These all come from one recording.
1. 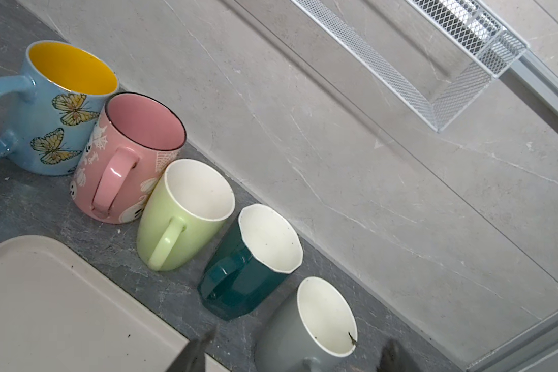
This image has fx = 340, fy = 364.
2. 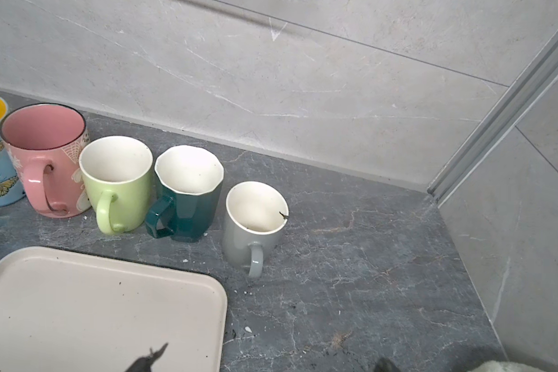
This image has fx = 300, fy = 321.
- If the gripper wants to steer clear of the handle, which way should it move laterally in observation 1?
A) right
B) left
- A) right
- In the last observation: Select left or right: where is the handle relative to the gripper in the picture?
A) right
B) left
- B) left
